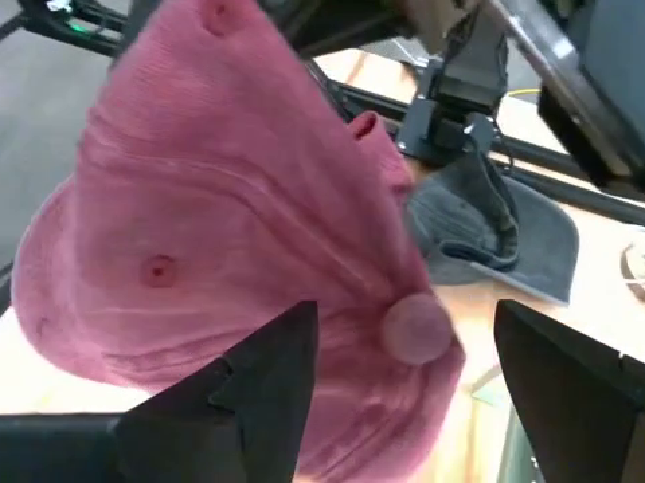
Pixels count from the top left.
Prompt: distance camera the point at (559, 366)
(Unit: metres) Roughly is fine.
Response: approx. 0.07 m

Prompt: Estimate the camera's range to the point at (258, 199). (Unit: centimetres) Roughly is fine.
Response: approx. 11 cm

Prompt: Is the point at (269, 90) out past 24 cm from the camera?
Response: no

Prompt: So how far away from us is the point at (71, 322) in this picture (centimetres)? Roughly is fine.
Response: approx. 15 cm

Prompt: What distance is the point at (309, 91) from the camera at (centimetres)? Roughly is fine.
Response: approx. 10 cm

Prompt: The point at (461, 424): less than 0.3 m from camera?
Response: no

